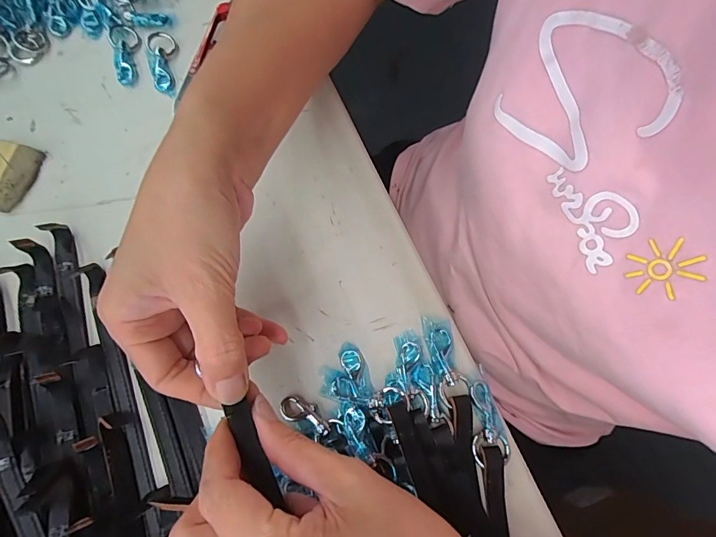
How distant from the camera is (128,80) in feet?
1.078

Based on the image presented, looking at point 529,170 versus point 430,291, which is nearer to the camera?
point 529,170

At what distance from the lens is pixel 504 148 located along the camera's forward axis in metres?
0.237

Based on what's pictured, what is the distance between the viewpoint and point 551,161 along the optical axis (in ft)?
0.731

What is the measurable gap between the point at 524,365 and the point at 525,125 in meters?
0.196

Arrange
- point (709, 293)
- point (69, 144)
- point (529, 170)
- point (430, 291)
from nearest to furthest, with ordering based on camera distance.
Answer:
point (709, 293), point (529, 170), point (430, 291), point (69, 144)

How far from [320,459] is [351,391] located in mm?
75

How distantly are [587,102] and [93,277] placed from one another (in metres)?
0.318

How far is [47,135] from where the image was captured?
318 mm

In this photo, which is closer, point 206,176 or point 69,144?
point 206,176

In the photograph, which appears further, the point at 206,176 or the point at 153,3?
the point at 153,3

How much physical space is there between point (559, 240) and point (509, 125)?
0.071 meters

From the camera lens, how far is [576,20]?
0.617 ft

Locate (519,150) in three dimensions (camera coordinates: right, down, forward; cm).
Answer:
(9.2, -6.8, 23.2)

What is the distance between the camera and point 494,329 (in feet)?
1.106

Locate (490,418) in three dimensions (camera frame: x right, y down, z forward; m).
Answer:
(0.081, 0.092, 0.249)

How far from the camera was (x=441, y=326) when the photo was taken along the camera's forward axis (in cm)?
26.7

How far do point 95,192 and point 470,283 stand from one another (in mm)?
299

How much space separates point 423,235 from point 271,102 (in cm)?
19.2

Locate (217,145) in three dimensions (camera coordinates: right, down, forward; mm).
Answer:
(-67, -59, 194)

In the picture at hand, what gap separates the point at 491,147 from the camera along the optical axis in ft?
0.801

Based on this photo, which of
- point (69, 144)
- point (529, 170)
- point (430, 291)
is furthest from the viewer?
point (69, 144)

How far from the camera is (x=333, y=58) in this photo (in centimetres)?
28.9
